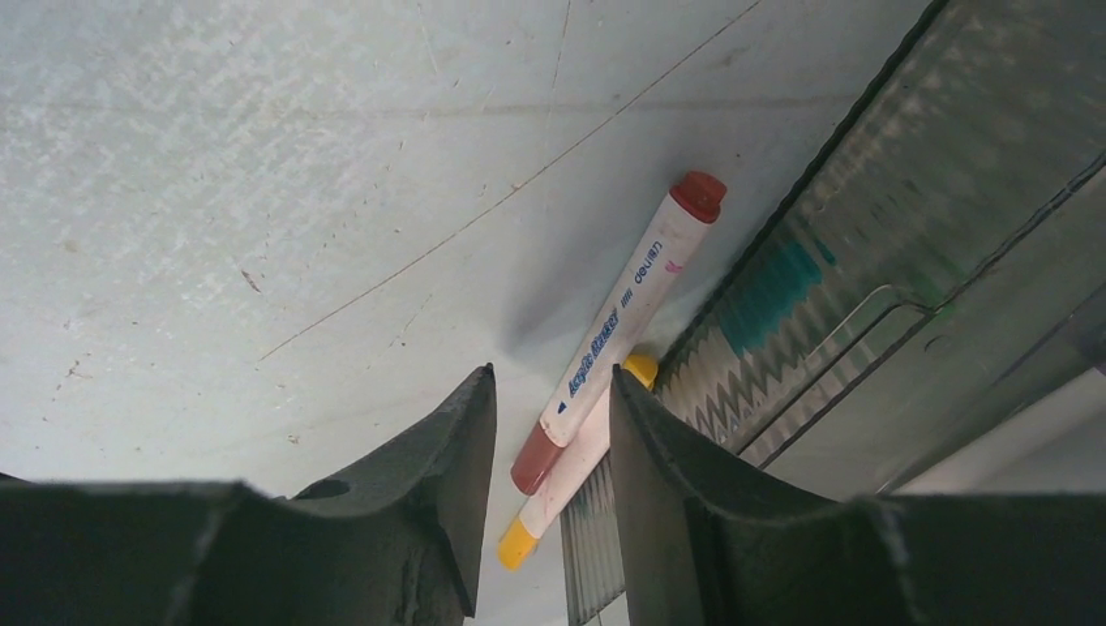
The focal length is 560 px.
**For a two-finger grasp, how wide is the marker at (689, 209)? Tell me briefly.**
Best guess: 1.2 centimeters.

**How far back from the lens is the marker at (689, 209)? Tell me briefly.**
Estimated at 12.5 centimeters.

